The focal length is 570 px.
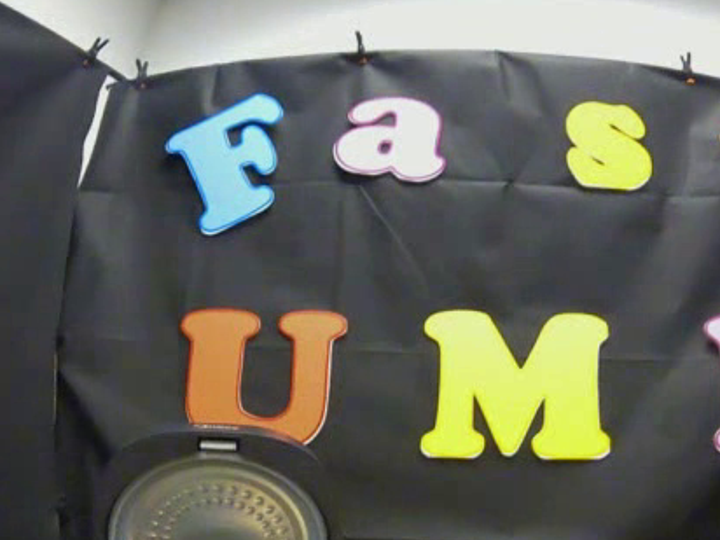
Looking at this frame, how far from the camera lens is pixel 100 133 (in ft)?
4.274

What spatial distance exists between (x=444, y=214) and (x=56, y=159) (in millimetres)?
878

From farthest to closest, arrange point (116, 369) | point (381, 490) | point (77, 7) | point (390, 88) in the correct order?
point (77, 7), point (390, 88), point (116, 369), point (381, 490)

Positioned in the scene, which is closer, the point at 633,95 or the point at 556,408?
the point at 556,408

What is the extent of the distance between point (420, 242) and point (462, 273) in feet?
0.366

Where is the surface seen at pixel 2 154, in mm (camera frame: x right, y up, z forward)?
(-743, 325, 997)

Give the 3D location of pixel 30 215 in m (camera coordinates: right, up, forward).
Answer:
(-0.700, 0.169, 1.056)

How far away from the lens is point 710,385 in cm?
89.0

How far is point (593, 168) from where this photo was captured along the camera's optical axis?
1.115 meters

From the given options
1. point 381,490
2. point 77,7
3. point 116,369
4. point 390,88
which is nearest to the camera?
point 381,490

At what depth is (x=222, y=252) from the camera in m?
1.185

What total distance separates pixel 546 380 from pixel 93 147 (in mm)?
1215

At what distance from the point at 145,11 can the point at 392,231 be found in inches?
76.31

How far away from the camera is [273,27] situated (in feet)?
6.374

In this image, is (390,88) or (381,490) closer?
(381,490)

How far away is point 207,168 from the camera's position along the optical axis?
128.0 centimetres

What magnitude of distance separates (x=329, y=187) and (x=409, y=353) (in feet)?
1.466

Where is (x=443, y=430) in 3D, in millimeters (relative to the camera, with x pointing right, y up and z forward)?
(152, -324, 954)

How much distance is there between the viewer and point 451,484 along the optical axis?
909 mm

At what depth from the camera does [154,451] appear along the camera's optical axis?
40.0cm

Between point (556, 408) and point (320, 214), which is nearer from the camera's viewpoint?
point (556, 408)

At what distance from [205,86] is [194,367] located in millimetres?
854

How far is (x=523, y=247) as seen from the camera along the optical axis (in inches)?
42.12
